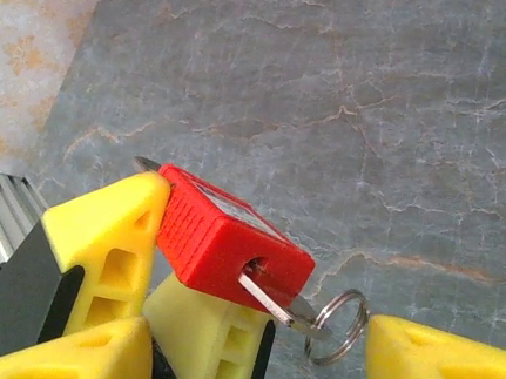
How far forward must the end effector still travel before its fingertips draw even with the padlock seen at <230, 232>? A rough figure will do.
3 centimeters
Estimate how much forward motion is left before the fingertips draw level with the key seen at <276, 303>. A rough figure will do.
2 centimeters
